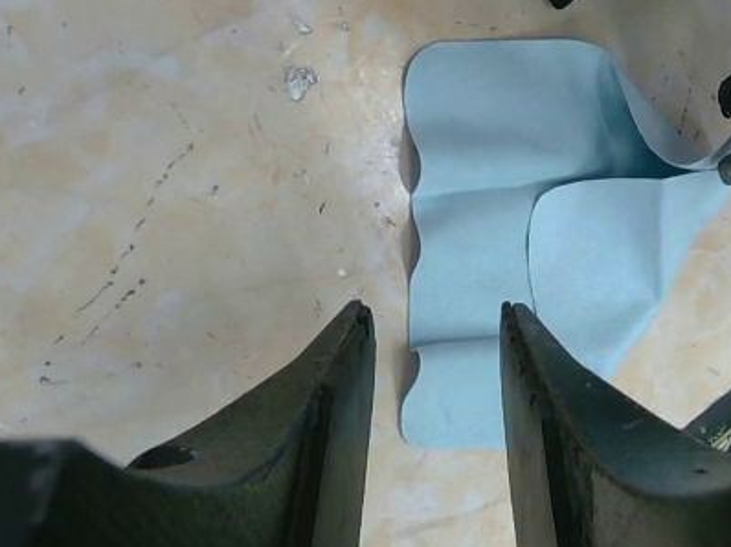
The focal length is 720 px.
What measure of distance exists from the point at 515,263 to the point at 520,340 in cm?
9.9

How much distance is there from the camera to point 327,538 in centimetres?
8.9

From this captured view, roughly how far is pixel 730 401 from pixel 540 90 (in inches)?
5.83

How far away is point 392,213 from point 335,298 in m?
0.029

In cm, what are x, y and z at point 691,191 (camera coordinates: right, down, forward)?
(10.4, -2.6, 21.8)

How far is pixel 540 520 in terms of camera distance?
0.283 ft

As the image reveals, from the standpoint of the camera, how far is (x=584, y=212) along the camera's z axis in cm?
22.0

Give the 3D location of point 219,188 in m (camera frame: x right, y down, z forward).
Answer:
(-0.037, -0.022, 0.188)

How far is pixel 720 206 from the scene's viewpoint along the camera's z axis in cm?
22.9

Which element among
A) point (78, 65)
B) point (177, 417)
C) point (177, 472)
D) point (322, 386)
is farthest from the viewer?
point (177, 417)

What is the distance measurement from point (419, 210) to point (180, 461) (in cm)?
14.0

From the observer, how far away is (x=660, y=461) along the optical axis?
0.071 meters

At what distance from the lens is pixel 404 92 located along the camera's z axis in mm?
199

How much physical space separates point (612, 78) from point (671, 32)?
3.1 centimetres

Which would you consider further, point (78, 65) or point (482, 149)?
point (482, 149)

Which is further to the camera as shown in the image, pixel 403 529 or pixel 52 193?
pixel 403 529

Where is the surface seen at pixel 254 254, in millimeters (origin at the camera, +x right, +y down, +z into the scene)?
(-29, -5, 193)

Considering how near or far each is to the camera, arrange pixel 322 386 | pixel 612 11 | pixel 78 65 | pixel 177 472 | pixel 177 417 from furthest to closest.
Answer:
pixel 612 11, pixel 177 417, pixel 78 65, pixel 322 386, pixel 177 472

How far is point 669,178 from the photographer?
0.217 meters

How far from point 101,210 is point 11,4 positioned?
2.00 inches

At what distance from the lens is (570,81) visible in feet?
0.702

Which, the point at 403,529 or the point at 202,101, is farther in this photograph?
the point at 403,529

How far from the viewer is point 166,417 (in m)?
0.193
